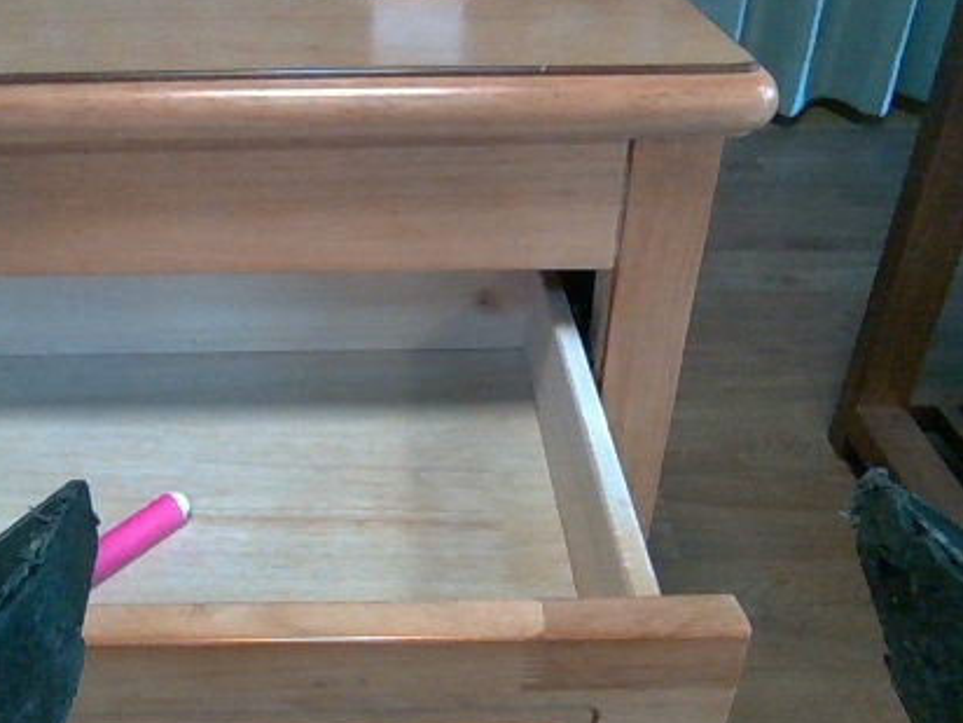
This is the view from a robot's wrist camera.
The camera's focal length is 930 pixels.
(1) Please estimate how far the pink marker near (162, 518) lies ahead of the gripper tips along its pointing axis. Give it in cm. Use a full sentence.
Solution: To be level with the pink marker near (162, 518), the gripper must still advance 24.8 cm.
(2) Relative to my fingertips, how far to the side is the pink marker near (162, 518), in cm? Use a full sentence.
Solution: With respect to the gripper tips, the lateral displacement of the pink marker near (162, 518) is 11.3 cm left.
(3) How far left/right must the TCP travel to sit in line with the drawer near (407, 618), in cm? Use a full sentence.
Solution: Taken left-right from the claw, the drawer near (407, 618) is located 0.2 cm left.
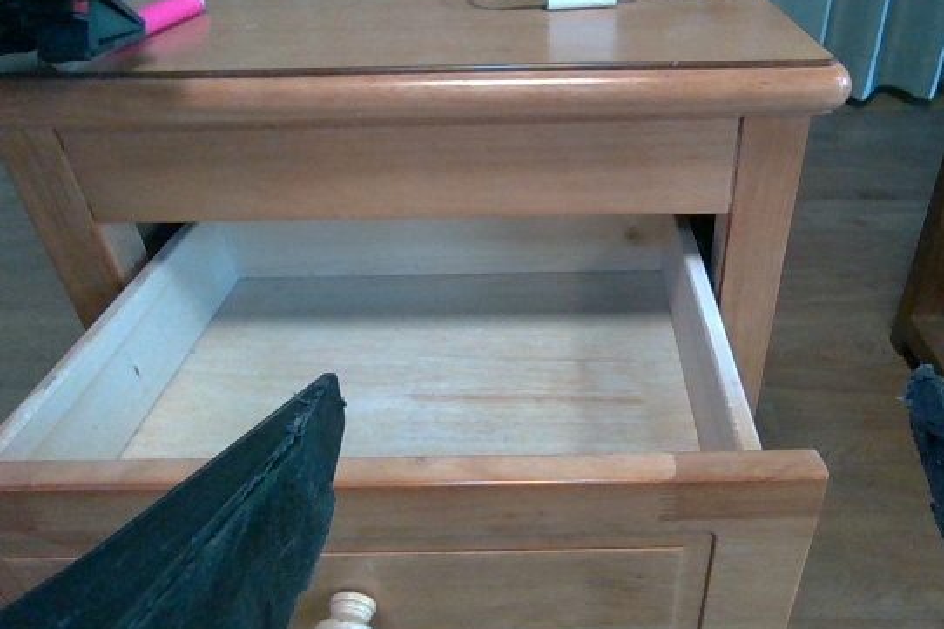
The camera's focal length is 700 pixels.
(4) Please estimate how far the knob near (345, 615) lies ahead of the gripper tips along its pointing axis. Give it in cm. Use a full sentence.
Solution: To be level with the knob near (345, 615), the gripper must still advance 8.6 cm.
(5) Relative to my fingertips, how far to the side is the drawer near (559, 480), in cm? Use a full sentence.
Solution: With respect to the gripper tips, the lateral displacement of the drawer near (559, 480) is 0.8 cm left.
(6) How far left/right must the TCP travel to sit in line with the knob near (345, 615), in cm? Use a full sentence.
Solution: Taken left-right from the claw, the knob near (345, 615) is located 9.3 cm left.
